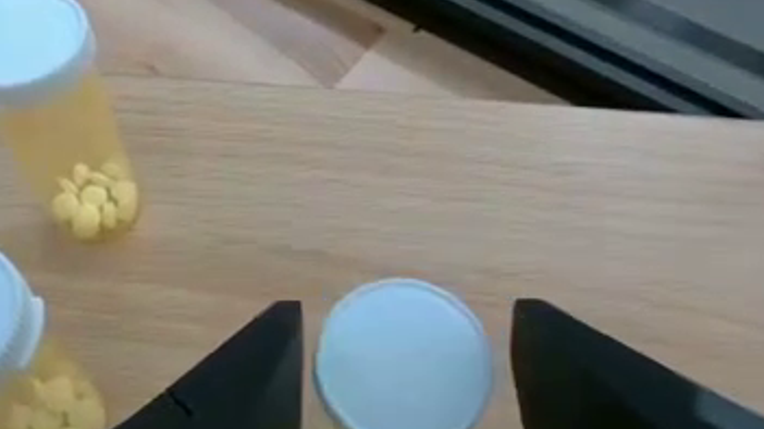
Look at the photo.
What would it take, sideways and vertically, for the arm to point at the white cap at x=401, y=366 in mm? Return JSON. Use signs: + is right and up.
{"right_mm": -4, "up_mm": -1}
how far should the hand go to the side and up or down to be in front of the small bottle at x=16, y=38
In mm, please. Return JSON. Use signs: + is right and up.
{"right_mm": -72, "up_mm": 41}
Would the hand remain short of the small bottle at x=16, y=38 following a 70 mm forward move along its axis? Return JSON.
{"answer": false}
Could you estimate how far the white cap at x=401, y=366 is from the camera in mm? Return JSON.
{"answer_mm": 103}
